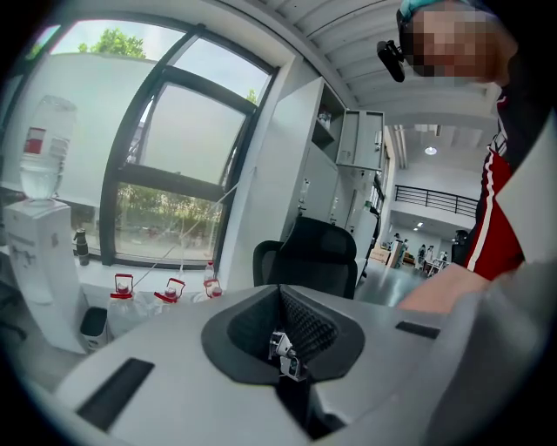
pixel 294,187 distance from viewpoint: 53.7 centimeters
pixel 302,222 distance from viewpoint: 50.3 centimeters
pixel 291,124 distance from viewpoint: 62.1 centimeters
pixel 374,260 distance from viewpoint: 420.7 centimeters
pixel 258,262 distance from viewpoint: 46.5 centimeters
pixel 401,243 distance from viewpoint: 365.8 centimeters
